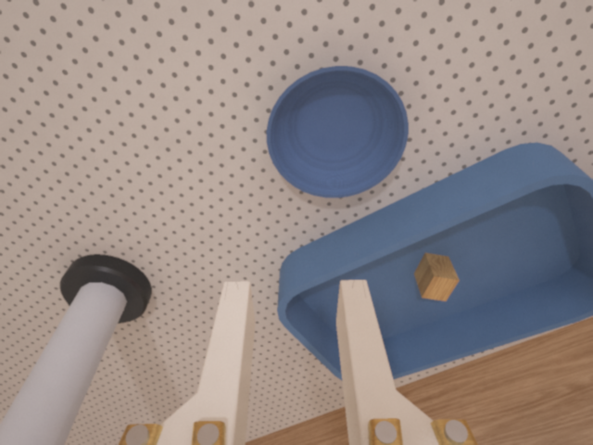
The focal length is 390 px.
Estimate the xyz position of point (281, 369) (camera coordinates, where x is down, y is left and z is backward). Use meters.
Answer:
(0.198, 0.021, -0.524)

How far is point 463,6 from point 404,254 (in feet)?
0.726

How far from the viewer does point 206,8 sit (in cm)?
26.4

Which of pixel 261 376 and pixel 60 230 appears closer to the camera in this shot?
pixel 60 230

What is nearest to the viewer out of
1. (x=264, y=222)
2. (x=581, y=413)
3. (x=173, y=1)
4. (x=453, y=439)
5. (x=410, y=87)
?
(x=453, y=439)

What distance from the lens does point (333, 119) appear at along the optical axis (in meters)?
0.307

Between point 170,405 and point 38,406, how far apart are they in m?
0.325

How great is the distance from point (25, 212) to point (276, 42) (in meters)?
0.287

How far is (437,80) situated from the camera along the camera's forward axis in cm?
29.2

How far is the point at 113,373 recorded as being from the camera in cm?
53.4

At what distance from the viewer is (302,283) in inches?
13.83

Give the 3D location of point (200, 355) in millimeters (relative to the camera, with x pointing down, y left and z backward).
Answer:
(173, 125, -507)

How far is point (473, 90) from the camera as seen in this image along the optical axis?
0.296 metres

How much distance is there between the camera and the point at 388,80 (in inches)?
11.50

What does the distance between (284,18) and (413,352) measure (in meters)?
0.366

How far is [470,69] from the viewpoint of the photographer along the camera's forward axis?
28.7cm

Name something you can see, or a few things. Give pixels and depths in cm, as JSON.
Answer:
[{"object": "bowl", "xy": [337, 132], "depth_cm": 31.3}, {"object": "block", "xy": [435, 276], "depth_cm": 36.5}, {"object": "bin", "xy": [491, 255], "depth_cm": 39.3}]

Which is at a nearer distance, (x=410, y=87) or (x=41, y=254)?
(x=410, y=87)
